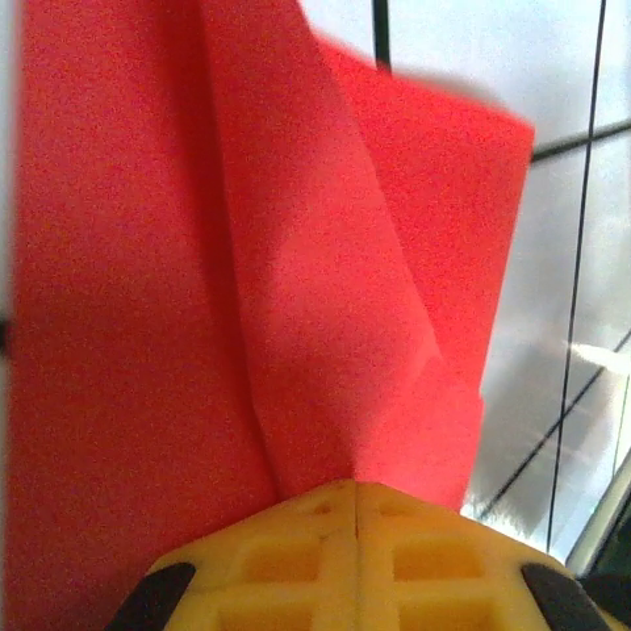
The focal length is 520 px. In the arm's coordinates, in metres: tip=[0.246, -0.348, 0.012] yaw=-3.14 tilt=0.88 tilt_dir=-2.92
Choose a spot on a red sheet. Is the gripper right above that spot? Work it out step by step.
Red sheet: at (263, 229)
Where the gripper would land: (336, 501)
Offset right in the image ≈ -0.018 m
Offset up in the image ≈ 0.051 m
Image right, in the arm's axes = (cos(yaw), sin(yaw)) = (cos(-3.14), sin(-3.14)) = (-1.000, -0.002)
Image up, in the arm's axes = (-sin(yaw), cos(yaw)) = (0.002, -1.000)
Move = offset right · image right + offset up · image up = -0.018 · (-1.000, -0.002) + 0.051 · (0.002, -1.000) = (0.018, -0.051) m
New position = tip + move = (0.246, -0.348) + (0.018, -0.051) = (0.264, -0.399) m
Length of the move = √(0.018² + (-0.051)²) = 0.054 m
Lined up (within 0.02 m)? 0.054 ≥ 0.02, so no
